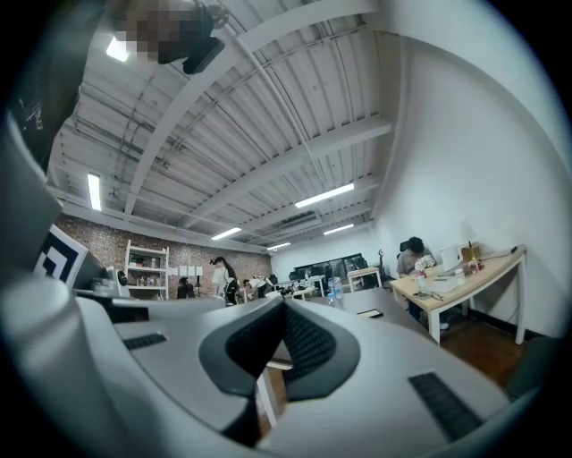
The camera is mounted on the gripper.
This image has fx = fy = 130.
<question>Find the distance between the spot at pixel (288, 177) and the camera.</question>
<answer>approx. 111.5 inches</answer>
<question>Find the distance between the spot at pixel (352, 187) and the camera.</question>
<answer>approx. 94.0 inches</answer>
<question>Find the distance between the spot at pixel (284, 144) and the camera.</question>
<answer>approx. 80.1 inches</answer>
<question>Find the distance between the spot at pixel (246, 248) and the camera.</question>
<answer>approx. 218.0 inches</answer>
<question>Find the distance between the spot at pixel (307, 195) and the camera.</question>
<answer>approx. 143.3 inches</answer>
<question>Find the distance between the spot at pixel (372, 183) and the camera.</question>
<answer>approx. 119.9 inches</answer>
